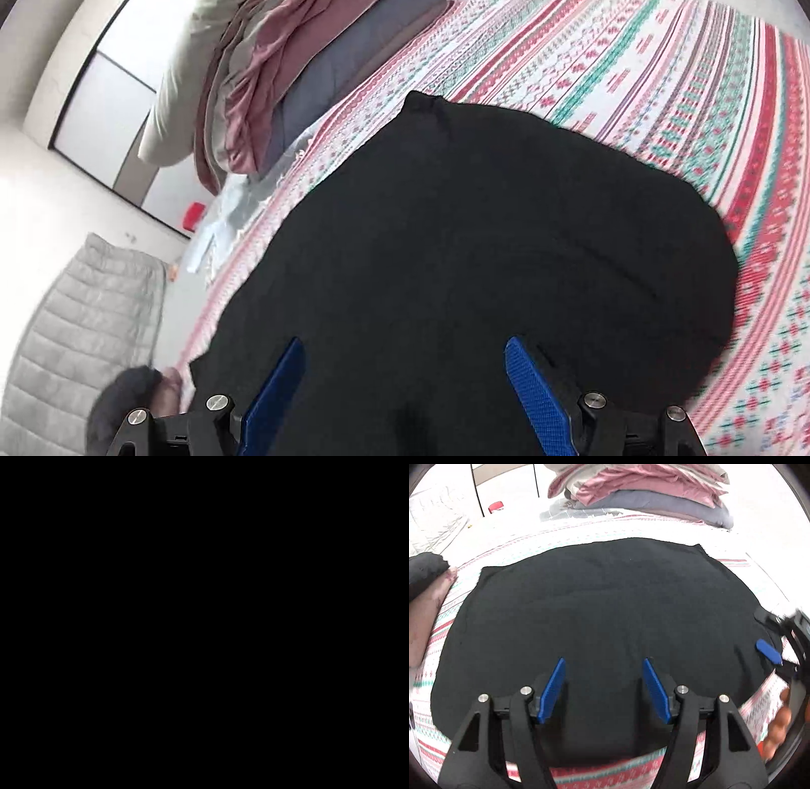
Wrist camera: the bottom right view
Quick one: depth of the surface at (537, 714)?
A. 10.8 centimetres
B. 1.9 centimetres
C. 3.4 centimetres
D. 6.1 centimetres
D.
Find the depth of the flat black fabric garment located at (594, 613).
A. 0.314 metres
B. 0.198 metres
B.
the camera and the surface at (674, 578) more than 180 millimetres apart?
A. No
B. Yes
B.
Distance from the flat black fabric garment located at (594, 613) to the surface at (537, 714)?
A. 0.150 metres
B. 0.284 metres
A.
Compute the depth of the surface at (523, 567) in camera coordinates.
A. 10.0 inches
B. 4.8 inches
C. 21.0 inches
A.
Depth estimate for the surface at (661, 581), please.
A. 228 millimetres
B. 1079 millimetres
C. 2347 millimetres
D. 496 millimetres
A.
